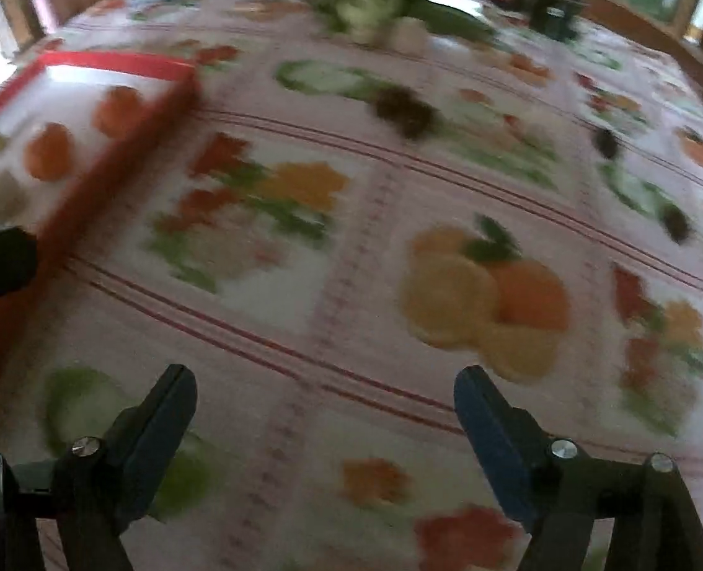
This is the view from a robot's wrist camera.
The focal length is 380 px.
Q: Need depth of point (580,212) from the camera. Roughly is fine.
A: 20 cm.
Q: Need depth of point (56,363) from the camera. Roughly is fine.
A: 13 cm.
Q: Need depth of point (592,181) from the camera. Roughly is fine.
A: 21 cm.
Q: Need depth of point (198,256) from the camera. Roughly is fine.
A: 16 cm.
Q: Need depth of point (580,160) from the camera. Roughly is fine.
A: 22 cm.
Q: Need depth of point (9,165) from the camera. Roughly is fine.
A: 18 cm.
